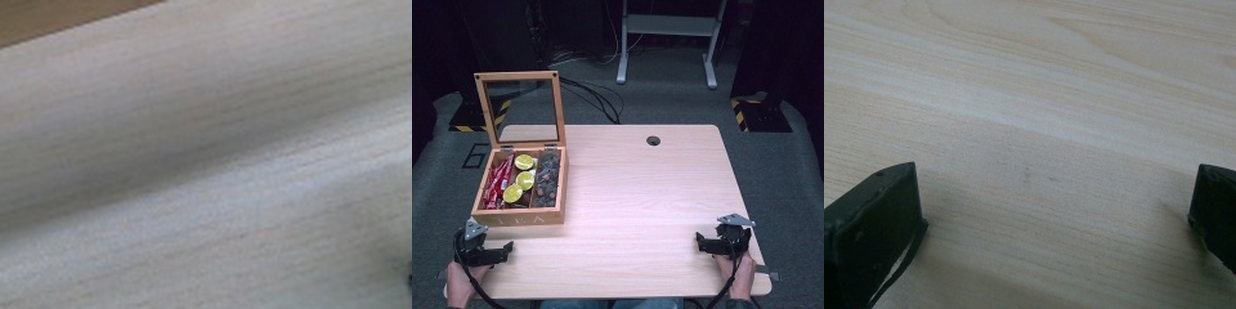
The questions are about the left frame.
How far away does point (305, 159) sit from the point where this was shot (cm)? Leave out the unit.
10.9
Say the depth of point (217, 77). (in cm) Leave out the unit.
11.4
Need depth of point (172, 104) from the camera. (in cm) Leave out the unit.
11.0
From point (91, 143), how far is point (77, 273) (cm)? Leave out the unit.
2.4
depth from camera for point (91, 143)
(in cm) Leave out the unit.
10.3
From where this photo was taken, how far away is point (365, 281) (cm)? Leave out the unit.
10.3
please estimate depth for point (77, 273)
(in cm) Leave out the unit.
9.4
